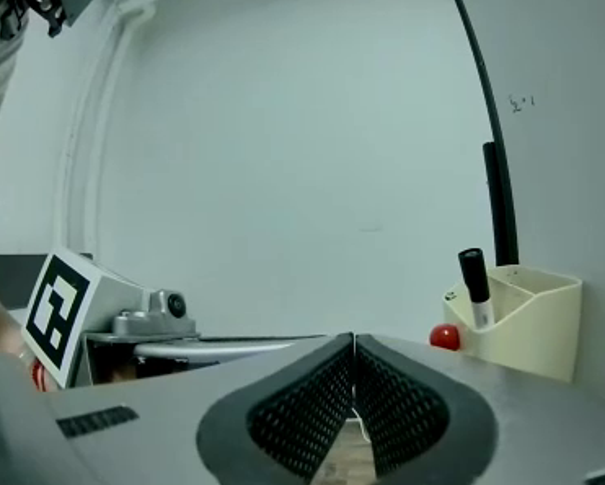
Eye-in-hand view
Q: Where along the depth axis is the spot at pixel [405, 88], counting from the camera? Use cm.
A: 124.0 cm from the camera.
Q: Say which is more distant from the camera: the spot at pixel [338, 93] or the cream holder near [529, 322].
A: Probably the spot at pixel [338, 93].
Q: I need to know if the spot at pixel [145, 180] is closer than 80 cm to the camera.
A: no
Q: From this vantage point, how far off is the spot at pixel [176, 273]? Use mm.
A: 1633 mm or so.
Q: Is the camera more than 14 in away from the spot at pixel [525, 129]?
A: no
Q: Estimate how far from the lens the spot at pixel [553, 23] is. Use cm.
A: 10.2 cm, roughly.
